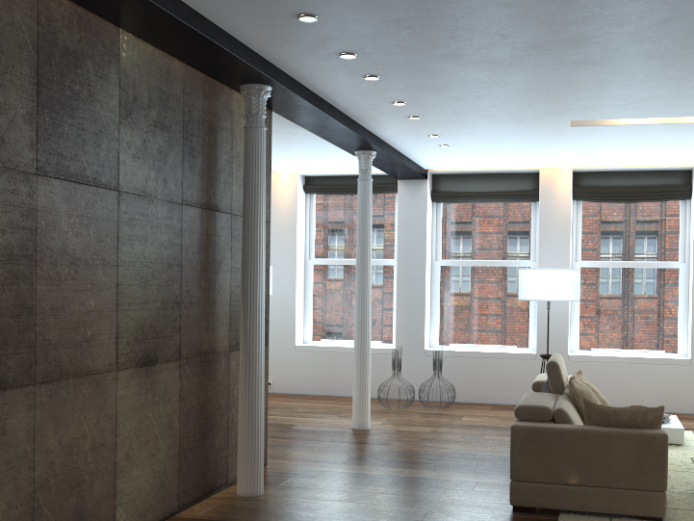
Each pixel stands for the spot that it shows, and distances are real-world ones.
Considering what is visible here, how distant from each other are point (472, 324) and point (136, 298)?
22.6 ft

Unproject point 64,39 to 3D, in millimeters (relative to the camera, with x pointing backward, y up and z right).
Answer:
(-4372, 1097, -1410)

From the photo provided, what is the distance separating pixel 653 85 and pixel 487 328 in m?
5.44

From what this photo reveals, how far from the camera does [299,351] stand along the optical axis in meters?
11.6

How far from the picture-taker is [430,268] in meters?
11.4

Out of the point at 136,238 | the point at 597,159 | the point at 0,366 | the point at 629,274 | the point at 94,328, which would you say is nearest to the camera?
the point at 0,366

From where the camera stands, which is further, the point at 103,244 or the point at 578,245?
the point at 578,245

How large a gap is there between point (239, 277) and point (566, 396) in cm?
263

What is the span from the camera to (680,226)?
10574 mm

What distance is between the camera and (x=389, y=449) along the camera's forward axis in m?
7.76

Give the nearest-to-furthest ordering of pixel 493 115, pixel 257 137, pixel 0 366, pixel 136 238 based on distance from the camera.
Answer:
pixel 0 366, pixel 136 238, pixel 257 137, pixel 493 115

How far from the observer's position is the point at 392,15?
15.7 feet

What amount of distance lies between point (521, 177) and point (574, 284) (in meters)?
2.08

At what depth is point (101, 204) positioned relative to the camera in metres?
4.68

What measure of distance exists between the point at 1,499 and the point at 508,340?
8.10 metres

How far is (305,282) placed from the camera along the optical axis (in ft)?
39.1

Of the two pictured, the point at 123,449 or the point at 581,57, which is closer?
the point at 123,449

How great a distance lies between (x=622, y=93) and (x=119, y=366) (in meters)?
4.22

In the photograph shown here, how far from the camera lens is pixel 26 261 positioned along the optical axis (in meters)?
4.08

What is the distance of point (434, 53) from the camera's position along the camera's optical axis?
553 cm

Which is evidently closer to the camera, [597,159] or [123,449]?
[123,449]

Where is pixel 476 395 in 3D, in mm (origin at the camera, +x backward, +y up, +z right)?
(-10861, -1733, 1672)

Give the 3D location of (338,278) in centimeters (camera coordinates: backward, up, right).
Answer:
(-1179, -25, -12)
